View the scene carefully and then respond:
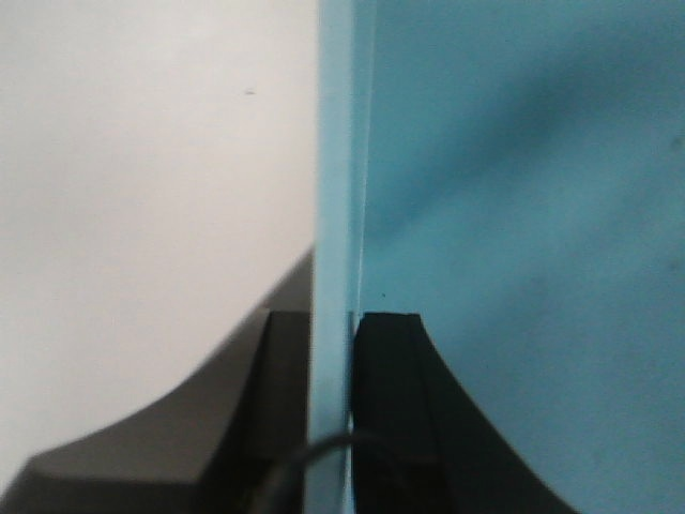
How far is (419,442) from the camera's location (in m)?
0.071

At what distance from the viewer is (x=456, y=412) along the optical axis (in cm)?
7.8

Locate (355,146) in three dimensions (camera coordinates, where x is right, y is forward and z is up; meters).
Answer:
(0.009, 0.179, 0.030)

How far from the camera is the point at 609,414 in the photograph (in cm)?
18.8

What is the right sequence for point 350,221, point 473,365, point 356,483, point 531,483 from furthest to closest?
point 473,365 → point 350,221 → point 356,483 → point 531,483

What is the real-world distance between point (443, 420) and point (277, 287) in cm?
17.5

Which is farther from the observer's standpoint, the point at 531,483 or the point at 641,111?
the point at 641,111

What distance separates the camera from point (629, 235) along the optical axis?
0.188 metres

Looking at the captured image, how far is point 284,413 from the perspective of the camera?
0.083m

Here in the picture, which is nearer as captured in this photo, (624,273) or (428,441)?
(428,441)

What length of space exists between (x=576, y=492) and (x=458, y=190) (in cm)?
11.7

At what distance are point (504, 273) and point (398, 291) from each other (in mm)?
40

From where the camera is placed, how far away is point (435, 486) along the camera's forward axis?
0.063 meters

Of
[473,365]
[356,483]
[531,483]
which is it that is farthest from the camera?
[473,365]

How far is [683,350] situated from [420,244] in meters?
0.096

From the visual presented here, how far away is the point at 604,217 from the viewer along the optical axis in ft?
0.612

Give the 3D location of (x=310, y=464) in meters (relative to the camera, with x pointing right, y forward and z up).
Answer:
(-0.003, 0.084, -0.037)

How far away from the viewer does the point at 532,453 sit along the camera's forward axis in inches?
7.75

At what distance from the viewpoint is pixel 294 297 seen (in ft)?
0.775

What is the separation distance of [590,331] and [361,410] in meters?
0.136

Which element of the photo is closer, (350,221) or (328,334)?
(328,334)

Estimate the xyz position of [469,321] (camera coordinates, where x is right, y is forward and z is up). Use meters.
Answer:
(0.052, 0.199, -0.033)
